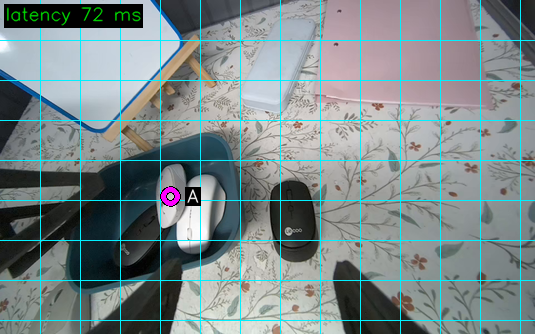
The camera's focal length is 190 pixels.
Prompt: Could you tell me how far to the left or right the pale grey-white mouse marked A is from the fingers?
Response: 5.0 inches left

